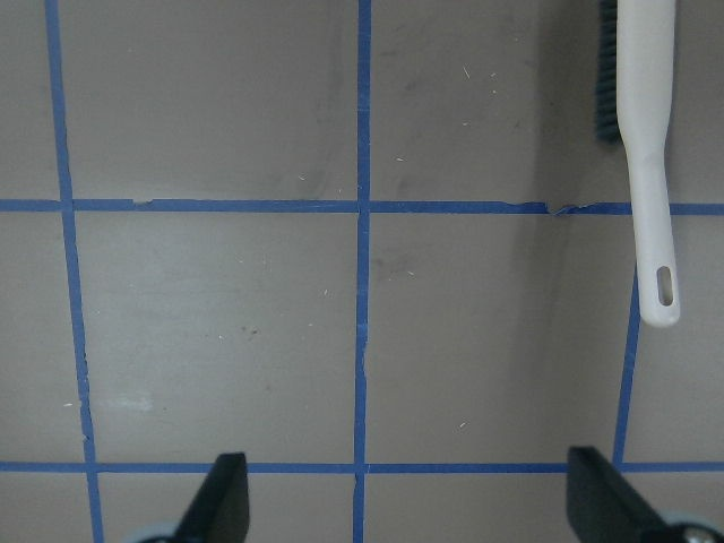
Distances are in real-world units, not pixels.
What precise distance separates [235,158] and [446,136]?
171 mm

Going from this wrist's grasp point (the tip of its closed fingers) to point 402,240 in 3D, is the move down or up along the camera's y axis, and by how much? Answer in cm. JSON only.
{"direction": "up", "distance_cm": 8.5}

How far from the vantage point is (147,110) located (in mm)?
416

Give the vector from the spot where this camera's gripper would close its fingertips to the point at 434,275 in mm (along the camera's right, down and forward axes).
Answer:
(48, -56, 286)

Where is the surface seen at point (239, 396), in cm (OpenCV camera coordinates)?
(-11.0, 10.9, 46.6)

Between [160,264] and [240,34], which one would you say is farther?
[160,264]

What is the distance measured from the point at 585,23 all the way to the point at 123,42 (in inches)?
14.11

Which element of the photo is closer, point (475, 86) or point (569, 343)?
point (475, 86)

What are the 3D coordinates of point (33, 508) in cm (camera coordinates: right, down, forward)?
(-30.8, 21.9, 48.6)

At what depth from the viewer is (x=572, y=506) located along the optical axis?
14.2cm

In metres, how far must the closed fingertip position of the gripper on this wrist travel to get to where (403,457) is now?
0.34

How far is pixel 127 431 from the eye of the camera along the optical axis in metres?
0.47

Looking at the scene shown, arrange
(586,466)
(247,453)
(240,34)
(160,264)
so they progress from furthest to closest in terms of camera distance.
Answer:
(247,453)
(160,264)
(240,34)
(586,466)

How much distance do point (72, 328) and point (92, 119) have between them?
6.97 inches

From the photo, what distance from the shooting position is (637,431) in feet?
1.57

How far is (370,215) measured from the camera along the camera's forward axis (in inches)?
17.14

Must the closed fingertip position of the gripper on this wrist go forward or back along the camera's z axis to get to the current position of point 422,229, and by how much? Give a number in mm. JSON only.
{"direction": "forward", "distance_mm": 278}

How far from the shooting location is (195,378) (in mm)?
462

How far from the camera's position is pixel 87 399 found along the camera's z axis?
1.524 feet

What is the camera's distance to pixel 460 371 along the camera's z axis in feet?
1.52

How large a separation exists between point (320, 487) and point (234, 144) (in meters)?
0.32

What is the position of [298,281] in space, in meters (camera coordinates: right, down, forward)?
(-0.056, 0.007, 0.446)

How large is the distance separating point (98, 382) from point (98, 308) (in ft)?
0.23

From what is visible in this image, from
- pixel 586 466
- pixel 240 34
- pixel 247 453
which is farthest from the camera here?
pixel 247 453

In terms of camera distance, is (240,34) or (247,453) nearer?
(240,34)

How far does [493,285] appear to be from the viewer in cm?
44.9

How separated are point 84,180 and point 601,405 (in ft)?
1.59
